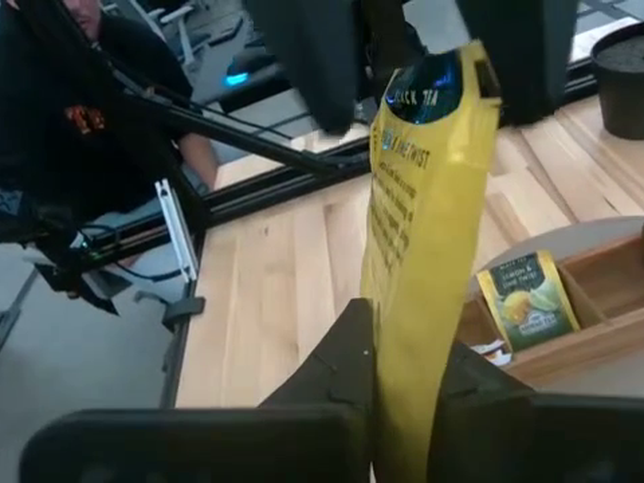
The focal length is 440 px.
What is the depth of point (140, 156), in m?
0.60
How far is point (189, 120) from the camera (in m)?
0.58
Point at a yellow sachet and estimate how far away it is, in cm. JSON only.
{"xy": [412, 193], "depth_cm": 6.6}
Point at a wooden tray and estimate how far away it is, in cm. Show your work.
Position in the image: (641, 282)
Endpoints: (586, 251), (623, 354)
Apparent size = √((623 - 586)² + (354 - 251)²) = 109 px
True size ≈ 9.0 cm
Depth = focal length × true size / apparent size = 440 × 9.0 / 109 = 36.3 cm
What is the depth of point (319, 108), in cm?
7.7
